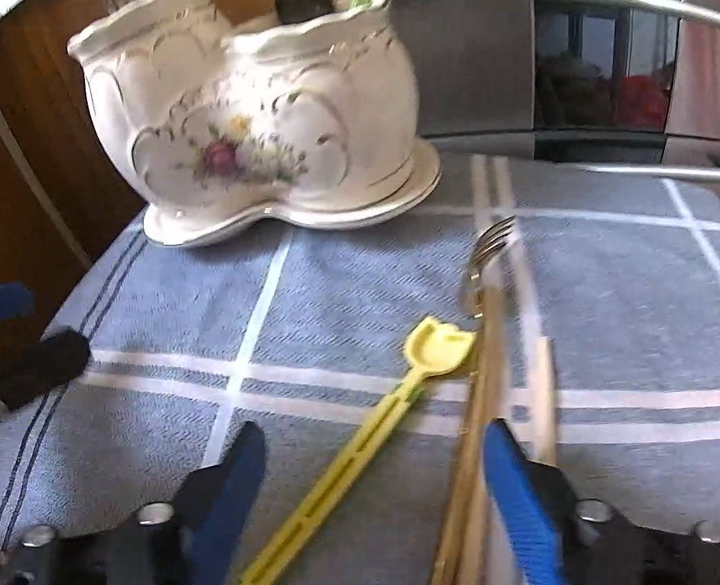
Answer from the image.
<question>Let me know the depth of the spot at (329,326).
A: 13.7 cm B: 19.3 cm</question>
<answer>B</answer>
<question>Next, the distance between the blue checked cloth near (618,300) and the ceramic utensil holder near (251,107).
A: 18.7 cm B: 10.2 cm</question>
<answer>A</answer>
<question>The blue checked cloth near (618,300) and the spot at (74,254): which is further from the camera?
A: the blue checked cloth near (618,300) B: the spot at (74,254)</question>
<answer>B</answer>
